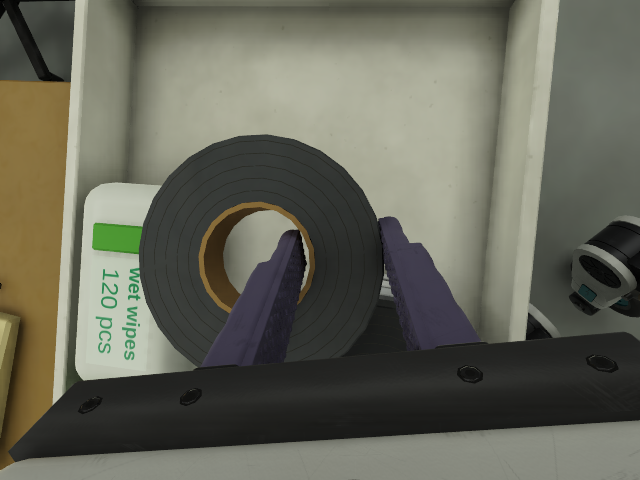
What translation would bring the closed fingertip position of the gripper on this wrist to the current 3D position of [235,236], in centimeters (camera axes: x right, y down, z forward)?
(-11.2, -0.5, 18.8)

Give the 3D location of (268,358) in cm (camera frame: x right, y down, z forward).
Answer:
(-1.7, 3.9, 11.1)

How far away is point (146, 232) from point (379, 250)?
13.5 cm

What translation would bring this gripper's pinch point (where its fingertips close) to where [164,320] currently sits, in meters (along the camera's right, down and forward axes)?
(-0.104, 0.046, -0.009)

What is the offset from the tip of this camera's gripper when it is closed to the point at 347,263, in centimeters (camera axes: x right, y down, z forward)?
(0.2, 1.2, -2.2)

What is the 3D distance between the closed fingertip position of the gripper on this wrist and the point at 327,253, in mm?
24

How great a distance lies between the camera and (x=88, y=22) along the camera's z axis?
0.34 metres

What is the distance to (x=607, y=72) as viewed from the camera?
3.391 ft

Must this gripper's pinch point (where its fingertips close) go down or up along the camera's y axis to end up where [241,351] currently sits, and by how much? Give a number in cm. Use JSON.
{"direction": "down", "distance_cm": 3.3}

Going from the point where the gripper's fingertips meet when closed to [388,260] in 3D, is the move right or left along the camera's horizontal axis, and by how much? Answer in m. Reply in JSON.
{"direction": "right", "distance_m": 0.018}

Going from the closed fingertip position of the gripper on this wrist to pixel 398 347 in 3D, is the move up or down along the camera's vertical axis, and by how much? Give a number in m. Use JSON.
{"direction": "down", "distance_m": 0.077}

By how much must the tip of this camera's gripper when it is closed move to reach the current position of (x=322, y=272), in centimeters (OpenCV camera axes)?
(-1.2, 1.7, -2.0)

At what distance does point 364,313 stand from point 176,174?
133 millimetres

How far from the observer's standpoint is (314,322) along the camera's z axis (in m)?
0.19

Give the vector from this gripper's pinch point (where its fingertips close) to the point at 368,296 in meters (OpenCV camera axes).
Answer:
(0.014, 0.030, -0.023)

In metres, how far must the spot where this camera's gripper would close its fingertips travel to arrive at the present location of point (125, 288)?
0.22

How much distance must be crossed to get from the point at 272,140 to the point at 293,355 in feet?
0.40

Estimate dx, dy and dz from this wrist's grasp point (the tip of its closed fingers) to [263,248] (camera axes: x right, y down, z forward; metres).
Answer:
(-0.079, 0.009, 0.185)

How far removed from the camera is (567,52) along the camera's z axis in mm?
1046

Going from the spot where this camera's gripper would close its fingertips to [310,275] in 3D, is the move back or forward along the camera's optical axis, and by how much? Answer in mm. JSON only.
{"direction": "back", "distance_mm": 20}
